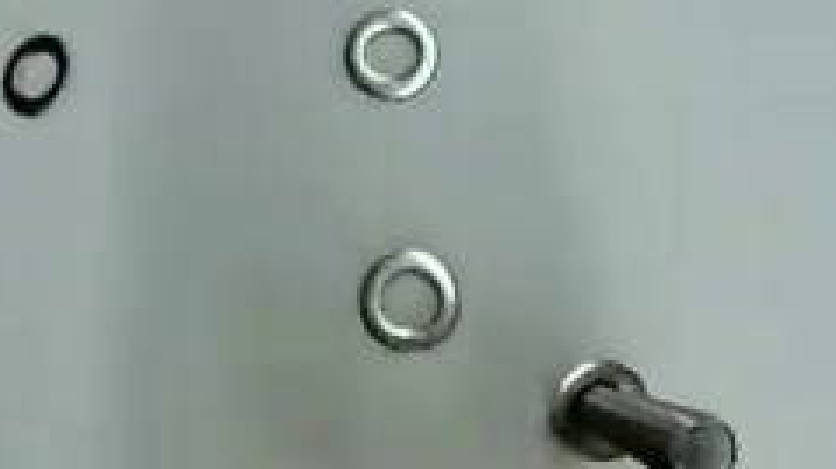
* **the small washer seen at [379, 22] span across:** 1.8 cm.
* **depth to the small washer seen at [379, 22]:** 15.3 cm.
